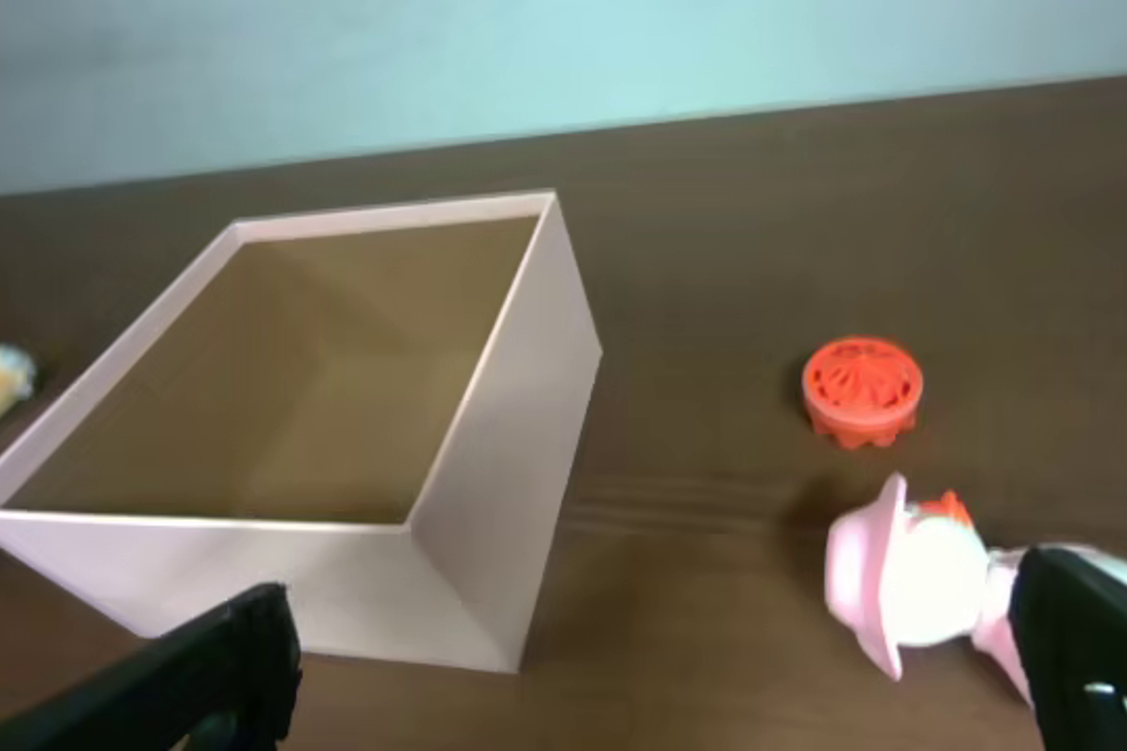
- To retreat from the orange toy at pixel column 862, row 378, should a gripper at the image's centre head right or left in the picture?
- left
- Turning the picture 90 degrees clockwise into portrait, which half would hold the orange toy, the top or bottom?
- bottom
